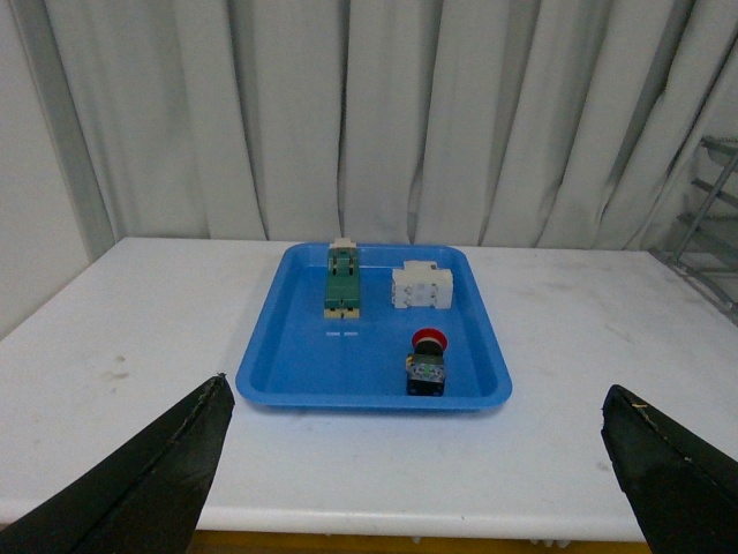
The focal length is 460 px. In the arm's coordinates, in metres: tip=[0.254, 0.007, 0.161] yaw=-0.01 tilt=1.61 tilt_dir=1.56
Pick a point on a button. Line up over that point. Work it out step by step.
Button: pixel (426, 361)
Spot straight below the gripper: below the picture
Error right in the picture: about 0.054 m
Error up in the picture: about 0.292 m
Picture right, in the arm's axes = (cos(yaw), sin(yaw)) = (cos(-0.01), sin(-0.01)) = (1.000, -0.010)
Picture up, in the arm's axes = (-sin(yaw), cos(yaw)) = (0.010, 1.000)
Move = error right * picture right + error up * picture up = 0.054 * (1.000, -0.010) + 0.292 * (0.010, 1.000) = (0.057, 0.291) m
Target = tip + move = (0.254, 0.007) + (0.057, 0.291) = (0.311, 0.298) m
Distance to move = sqrt(0.057^2 + 0.291^2) = 0.297 m
Lined up already (within 0.02 m)? 0.297 >= 0.02, so no
